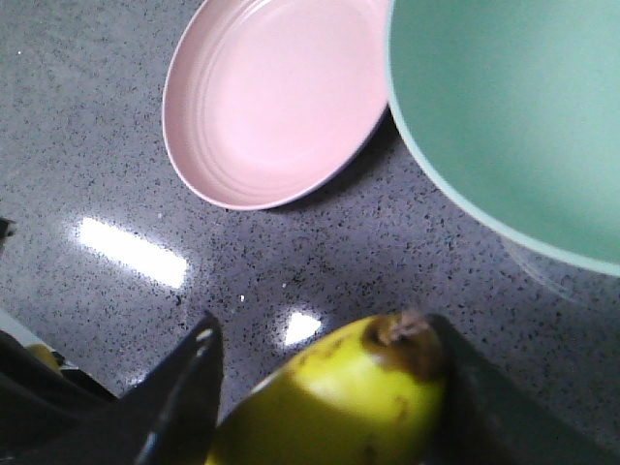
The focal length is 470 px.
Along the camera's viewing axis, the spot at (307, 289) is 29.8 cm out.
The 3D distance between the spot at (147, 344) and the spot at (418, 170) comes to 23.6 cm.
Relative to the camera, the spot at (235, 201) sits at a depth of 31.3 cm.
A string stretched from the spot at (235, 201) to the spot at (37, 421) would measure 18.2 cm.
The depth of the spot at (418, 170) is 28.0 cm.
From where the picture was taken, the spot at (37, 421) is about 15.2 cm away.
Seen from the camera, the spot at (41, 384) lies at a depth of 17.2 cm.
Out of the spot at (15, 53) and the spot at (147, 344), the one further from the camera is the spot at (15, 53).
